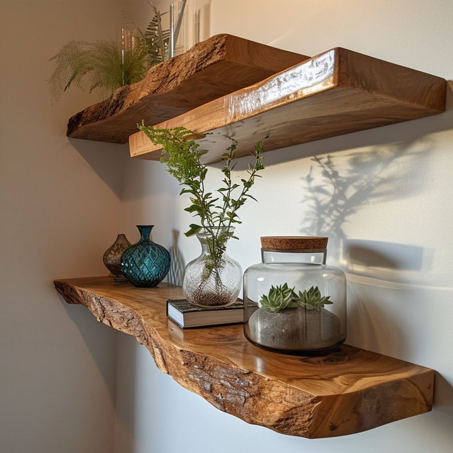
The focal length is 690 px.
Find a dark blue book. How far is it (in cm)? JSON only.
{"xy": [203, 314], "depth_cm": 128.9}
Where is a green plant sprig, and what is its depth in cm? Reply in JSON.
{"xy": [197, 191], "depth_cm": 130.8}
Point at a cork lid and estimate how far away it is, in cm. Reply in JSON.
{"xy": [294, 242], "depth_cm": 113.3}
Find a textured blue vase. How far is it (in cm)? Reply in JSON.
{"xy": [145, 261], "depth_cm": 171.6}
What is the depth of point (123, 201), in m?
2.058
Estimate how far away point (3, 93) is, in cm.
181.4
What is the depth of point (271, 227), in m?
1.386
